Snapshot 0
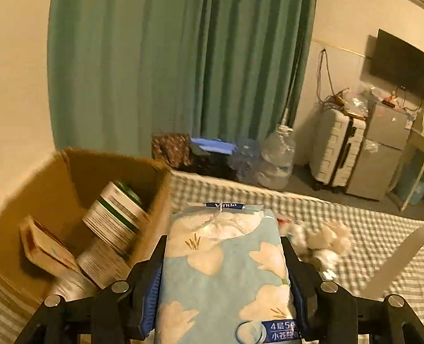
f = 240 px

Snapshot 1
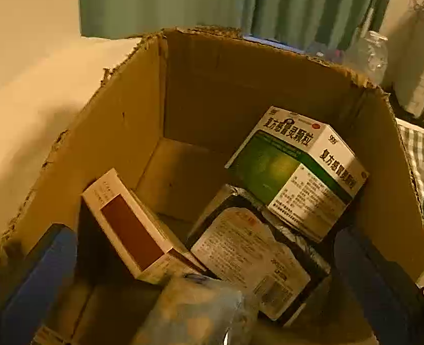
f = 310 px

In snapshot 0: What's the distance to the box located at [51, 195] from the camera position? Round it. Roughly 35 cm
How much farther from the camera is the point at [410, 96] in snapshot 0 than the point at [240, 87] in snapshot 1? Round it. 116 cm
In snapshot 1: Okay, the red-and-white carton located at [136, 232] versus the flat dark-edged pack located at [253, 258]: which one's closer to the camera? The red-and-white carton
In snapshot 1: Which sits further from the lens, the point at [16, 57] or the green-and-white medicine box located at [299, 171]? The point at [16, 57]
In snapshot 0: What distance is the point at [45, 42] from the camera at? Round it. Roughly 45 cm
